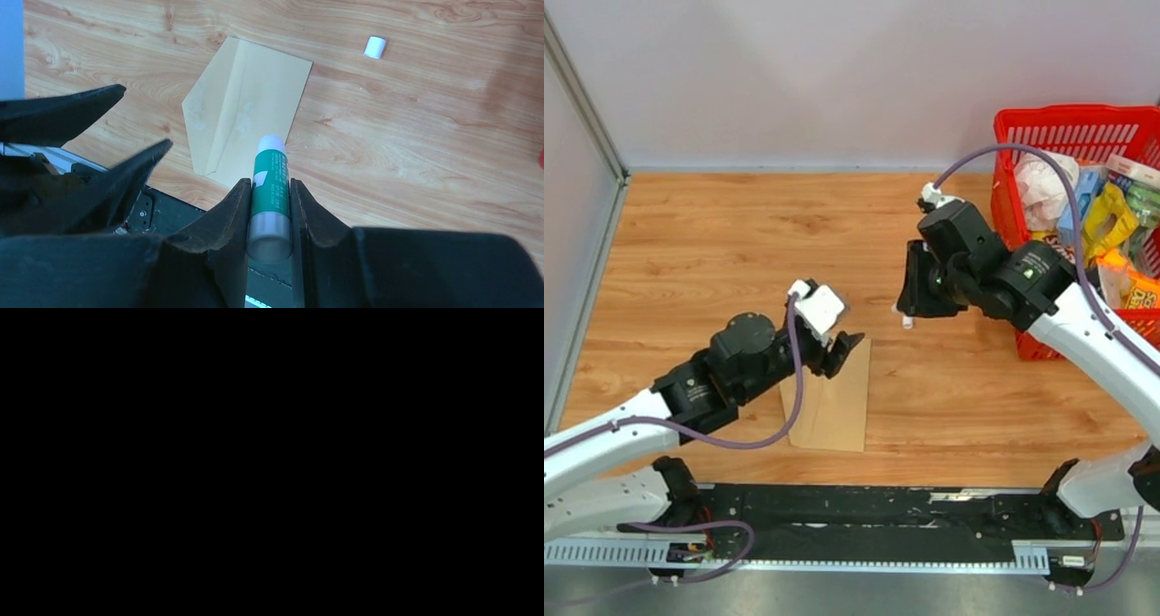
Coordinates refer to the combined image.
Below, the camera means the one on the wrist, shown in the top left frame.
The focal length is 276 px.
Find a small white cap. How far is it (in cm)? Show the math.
Position in the image: (374, 47)
Edges: (370, 57), (378, 37)
Size in the image = √((378 - 370)² + (57 - 37)²) = 22 px
True size ≈ 2.4 cm
Depth = focal length · true size / size in the image = 276 · 2.4 / 22 = 30.1 cm
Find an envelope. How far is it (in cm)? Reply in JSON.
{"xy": [249, 103], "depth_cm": 40.5}
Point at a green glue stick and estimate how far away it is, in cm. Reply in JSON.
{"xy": [271, 173], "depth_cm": 13.7}
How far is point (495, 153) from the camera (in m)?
0.321
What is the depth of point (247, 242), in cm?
11.1
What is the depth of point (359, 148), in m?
0.370
